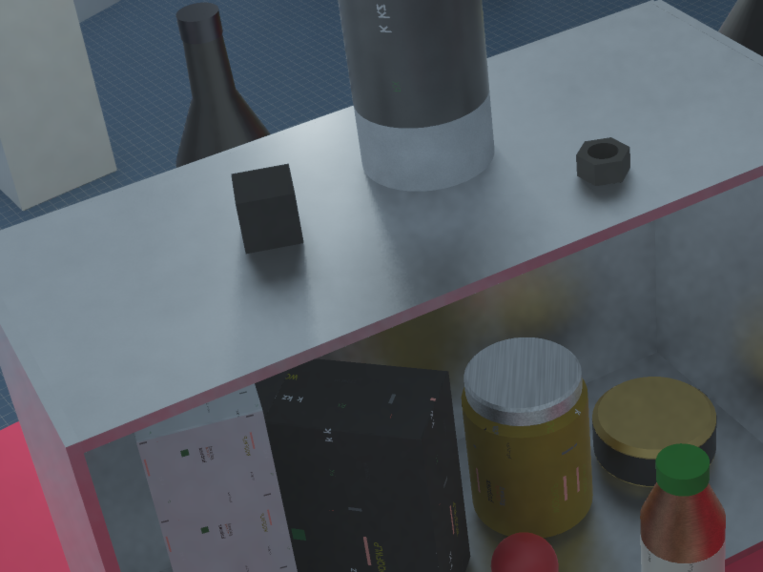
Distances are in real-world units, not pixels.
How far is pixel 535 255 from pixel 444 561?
0.832ft

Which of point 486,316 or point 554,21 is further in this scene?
point 554,21

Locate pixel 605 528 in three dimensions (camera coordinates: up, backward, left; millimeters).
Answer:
(-162, -1004, -149)

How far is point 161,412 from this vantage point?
2.298 ft

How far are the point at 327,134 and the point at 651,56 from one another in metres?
0.21

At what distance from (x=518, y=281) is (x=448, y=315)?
2.21 inches

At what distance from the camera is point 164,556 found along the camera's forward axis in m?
1.02

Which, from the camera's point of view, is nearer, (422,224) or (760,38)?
(422,224)

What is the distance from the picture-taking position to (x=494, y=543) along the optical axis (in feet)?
3.30

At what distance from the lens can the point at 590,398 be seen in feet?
3.65

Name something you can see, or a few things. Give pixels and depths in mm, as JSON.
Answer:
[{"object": "nut", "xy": [603, 161], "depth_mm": 803}, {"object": "bottle", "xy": [682, 516], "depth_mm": 855}]

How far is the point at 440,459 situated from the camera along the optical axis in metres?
0.90

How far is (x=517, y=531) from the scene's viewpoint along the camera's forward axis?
99.4 cm

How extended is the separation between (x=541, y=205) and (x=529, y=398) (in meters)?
0.18

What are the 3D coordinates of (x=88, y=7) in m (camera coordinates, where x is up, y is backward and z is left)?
(0.732, -3.943, 0.769)

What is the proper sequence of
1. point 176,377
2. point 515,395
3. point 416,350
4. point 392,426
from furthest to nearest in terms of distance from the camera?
1. point 416,350
2. point 515,395
3. point 392,426
4. point 176,377

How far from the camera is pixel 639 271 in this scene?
3.592 ft

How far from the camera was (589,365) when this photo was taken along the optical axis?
1.12m
